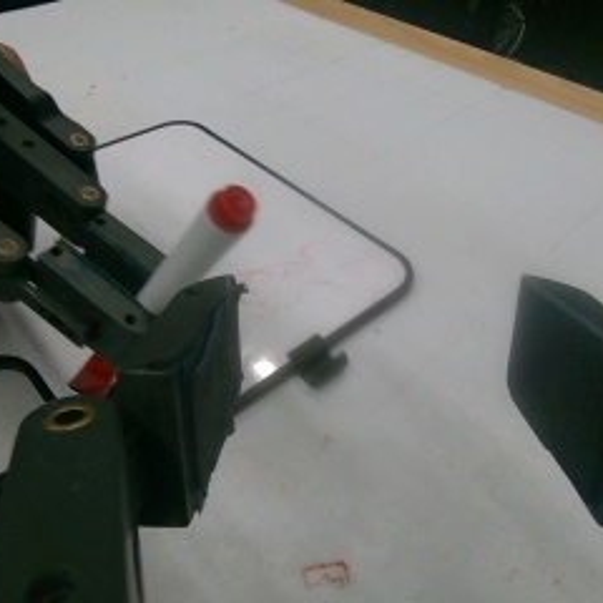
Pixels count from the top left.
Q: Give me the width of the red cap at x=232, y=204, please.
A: 0.010m
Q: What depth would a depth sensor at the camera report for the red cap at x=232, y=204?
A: I'd estimate 0.125m.
